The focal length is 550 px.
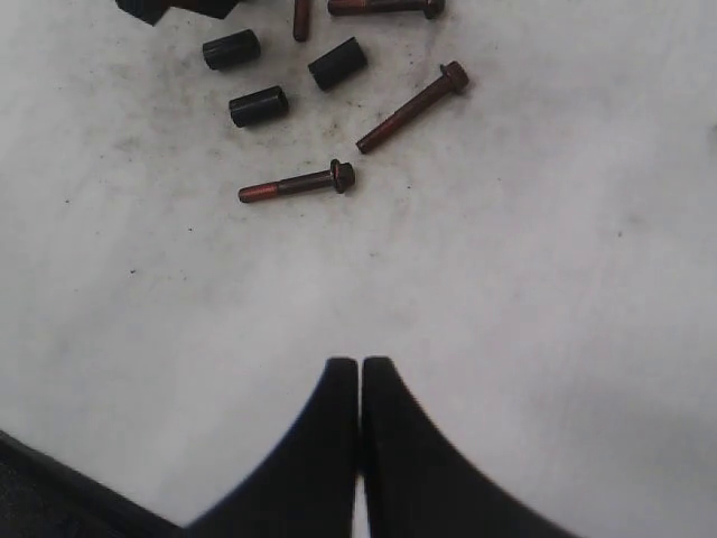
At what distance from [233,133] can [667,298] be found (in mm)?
269

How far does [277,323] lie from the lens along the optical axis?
0.325 meters

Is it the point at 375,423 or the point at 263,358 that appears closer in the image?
the point at 375,423

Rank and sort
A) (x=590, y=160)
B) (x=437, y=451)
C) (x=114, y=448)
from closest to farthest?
1. (x=437, y=451)
2. (x=590, y=160)
3. (x=114, y=448)

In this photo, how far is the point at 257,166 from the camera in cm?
35.1

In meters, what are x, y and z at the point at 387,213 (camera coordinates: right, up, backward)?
(0.016, 0.018, -0.322)

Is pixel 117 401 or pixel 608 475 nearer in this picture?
pixel 608 475

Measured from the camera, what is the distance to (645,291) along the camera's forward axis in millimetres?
276

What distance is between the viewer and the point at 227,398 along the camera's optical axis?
324mm

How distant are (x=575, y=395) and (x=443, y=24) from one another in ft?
0.740

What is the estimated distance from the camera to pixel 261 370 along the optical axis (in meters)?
0.322

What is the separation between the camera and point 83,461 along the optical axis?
0.340 metres

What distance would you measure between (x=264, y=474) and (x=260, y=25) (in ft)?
1.157

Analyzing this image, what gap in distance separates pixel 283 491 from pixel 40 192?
0.395m

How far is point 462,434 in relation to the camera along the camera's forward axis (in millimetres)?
285

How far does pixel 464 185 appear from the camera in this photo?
12.31 inches

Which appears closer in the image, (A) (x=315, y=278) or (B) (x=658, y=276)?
(B) (x=658, y=276)

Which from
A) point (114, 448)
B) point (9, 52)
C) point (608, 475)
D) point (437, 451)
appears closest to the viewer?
point (437, 451)

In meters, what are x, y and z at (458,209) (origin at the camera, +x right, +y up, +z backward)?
(0.056, 0.020, -0.311)

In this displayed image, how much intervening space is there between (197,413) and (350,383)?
0.838ft

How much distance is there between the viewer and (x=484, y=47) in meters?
0.327

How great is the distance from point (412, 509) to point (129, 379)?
0.320 metres

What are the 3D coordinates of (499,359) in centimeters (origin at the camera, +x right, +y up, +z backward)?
(7.3, -6.1, -28.8)
